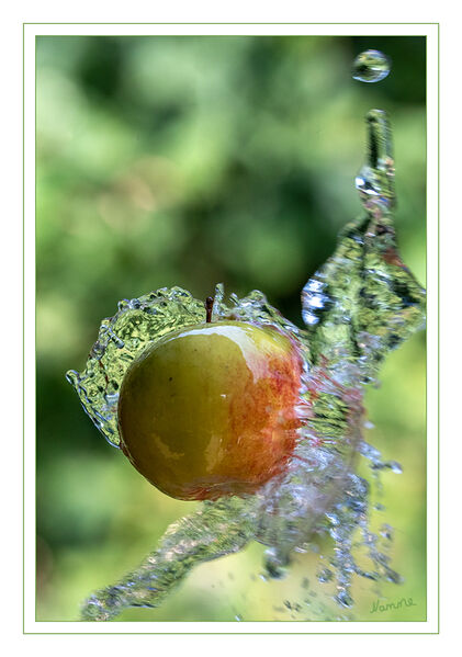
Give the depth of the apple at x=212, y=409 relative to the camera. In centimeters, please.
43.7 centimeters.
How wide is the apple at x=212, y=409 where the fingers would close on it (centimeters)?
7.8 centimeters.
